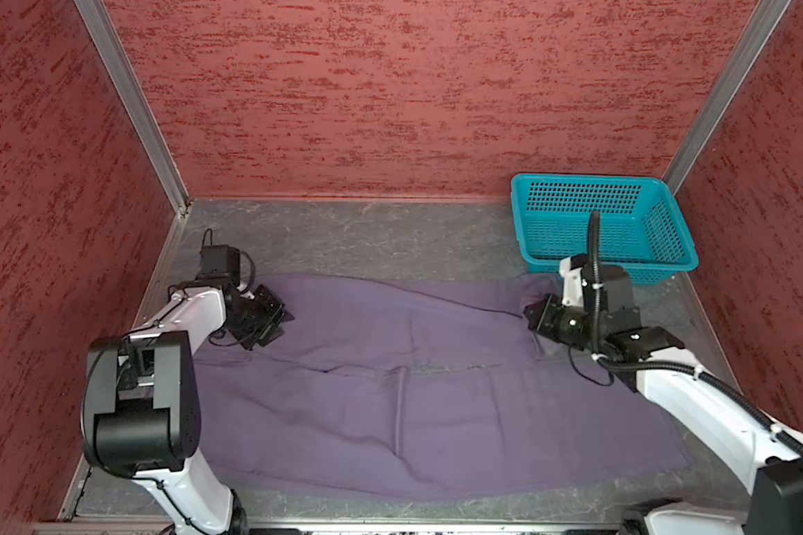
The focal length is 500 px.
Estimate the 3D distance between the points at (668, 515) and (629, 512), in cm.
7.5
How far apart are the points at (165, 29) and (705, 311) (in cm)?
124.9
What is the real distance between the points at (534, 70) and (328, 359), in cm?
69.4
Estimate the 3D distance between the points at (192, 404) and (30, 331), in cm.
42.9
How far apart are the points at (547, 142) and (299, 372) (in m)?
0.729
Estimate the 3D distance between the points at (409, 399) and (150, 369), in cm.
50.0
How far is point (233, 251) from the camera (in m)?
0.821
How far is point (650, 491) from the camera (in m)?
0.824
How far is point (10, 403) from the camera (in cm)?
72.6
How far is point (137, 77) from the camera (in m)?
1.016
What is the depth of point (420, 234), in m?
1.179
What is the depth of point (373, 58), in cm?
96.8
